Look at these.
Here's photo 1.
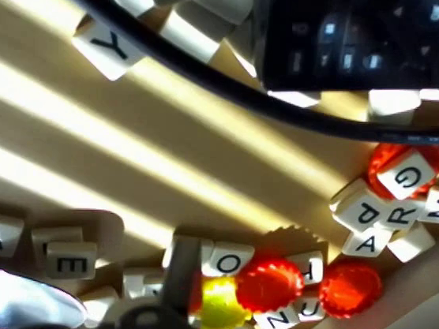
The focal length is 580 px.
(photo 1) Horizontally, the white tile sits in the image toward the right.
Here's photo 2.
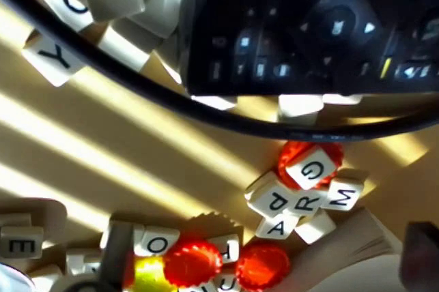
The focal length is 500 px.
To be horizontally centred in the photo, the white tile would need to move left.
